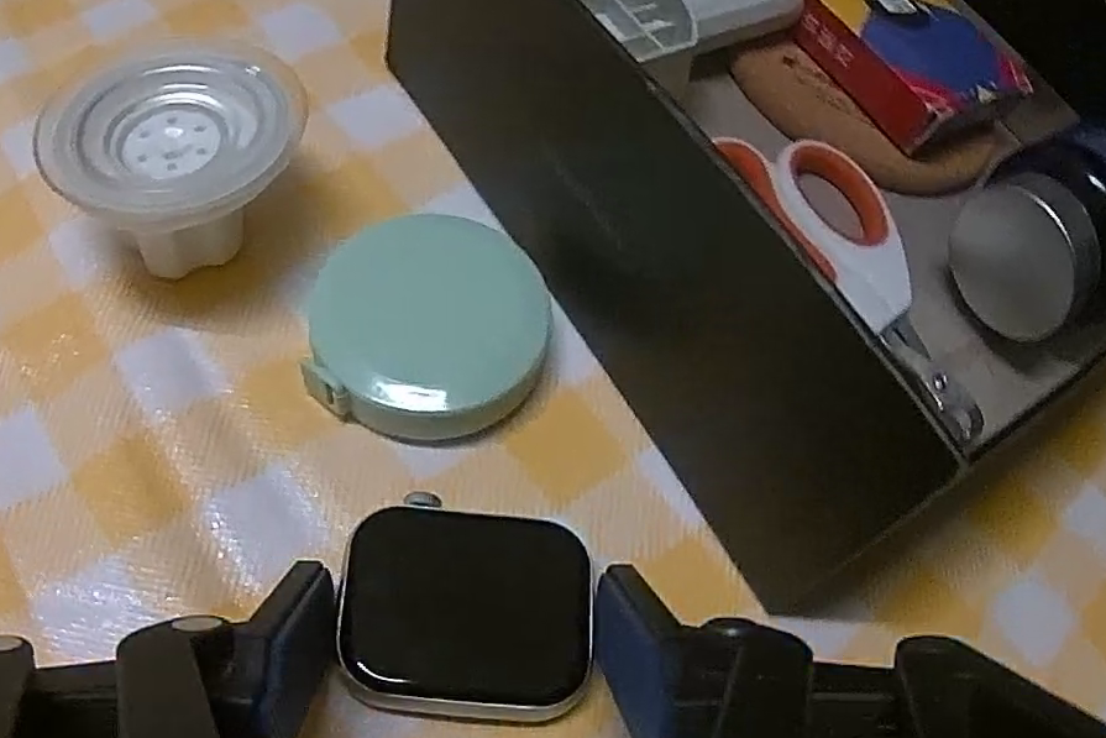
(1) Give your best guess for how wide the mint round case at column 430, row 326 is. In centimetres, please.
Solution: For the mint round case at column 430, row 326, the width is 5.0 cm.
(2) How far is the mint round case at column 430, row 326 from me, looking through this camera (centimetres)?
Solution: Along the camera's viewing axis, the mint round case at column 430, row 326 is 18.8 cm out.
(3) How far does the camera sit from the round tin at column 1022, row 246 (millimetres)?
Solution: The camera is separated from the round tin at column 1022, row 246 by 195 mm.
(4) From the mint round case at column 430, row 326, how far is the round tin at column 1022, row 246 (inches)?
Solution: Measured in 3D, the distance from the mint round case at column 430, row 326 to the round tin at column 1022, row 246 is 5.7 in.
